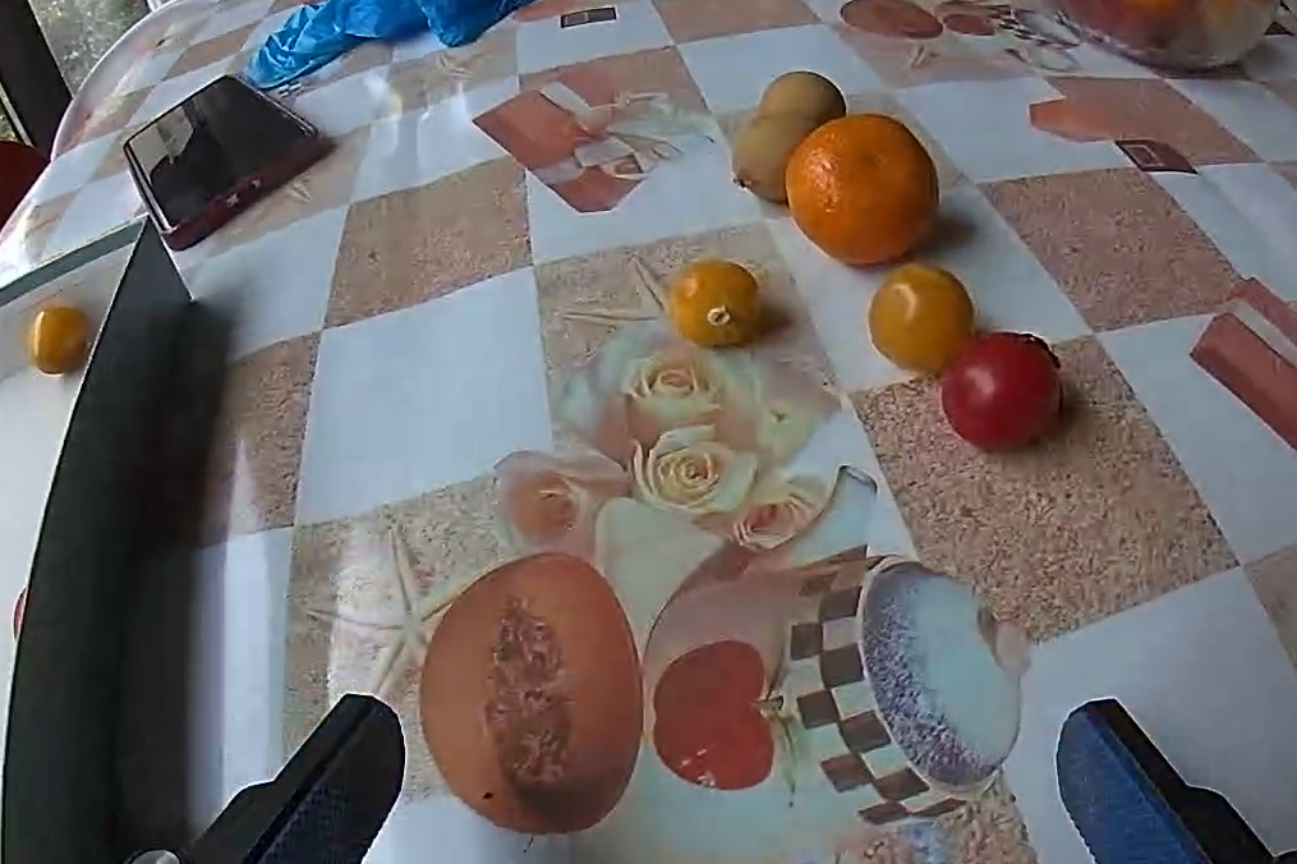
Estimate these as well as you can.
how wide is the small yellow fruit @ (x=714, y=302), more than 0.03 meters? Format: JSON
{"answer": false}
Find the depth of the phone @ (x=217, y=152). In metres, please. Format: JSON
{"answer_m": 0.265}
